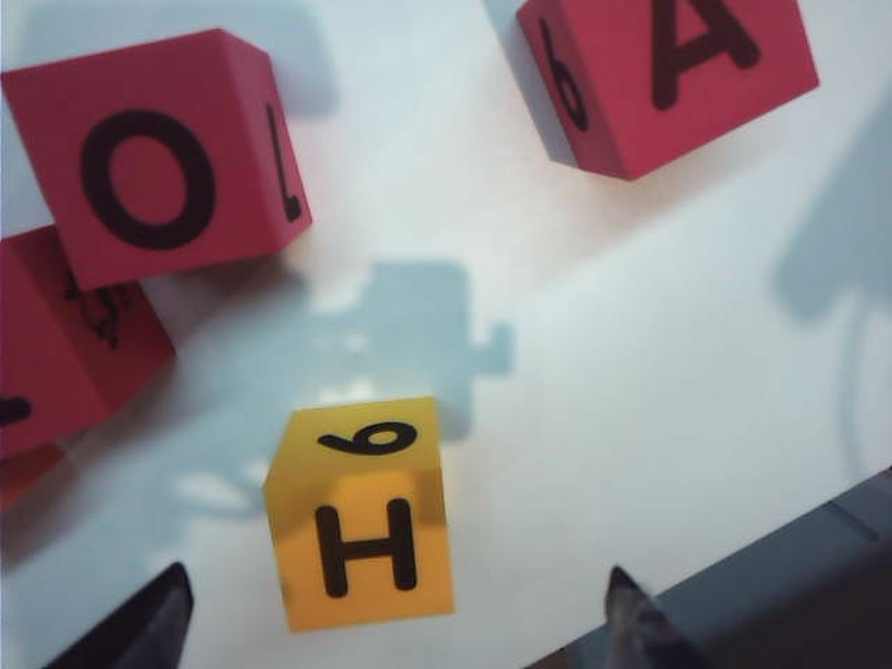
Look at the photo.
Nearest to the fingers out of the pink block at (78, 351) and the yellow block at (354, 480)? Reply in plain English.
The nearer one: the yellow block.
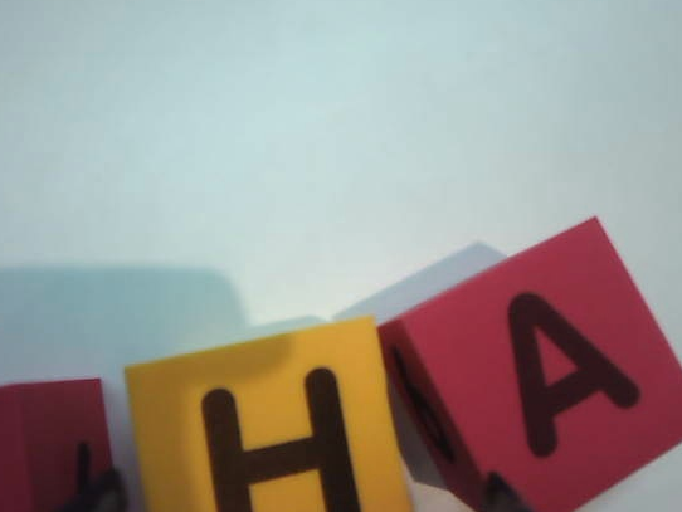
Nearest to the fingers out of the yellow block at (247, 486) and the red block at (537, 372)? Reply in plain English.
The nearer one: the yellow block.
